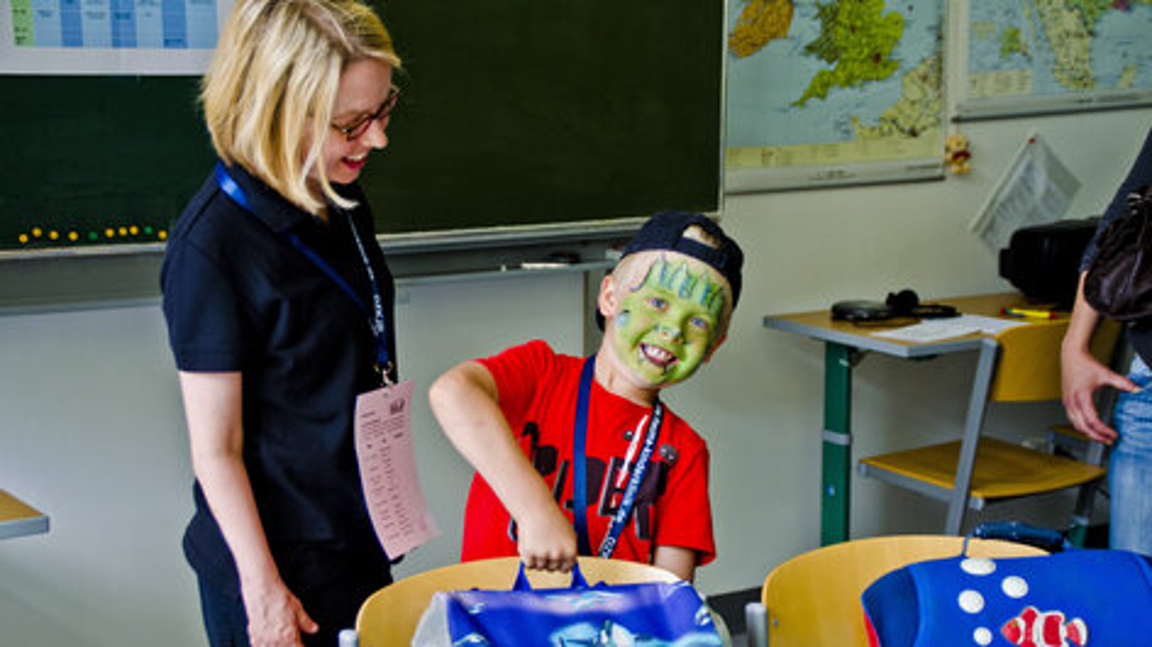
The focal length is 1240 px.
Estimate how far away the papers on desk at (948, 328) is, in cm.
317.0
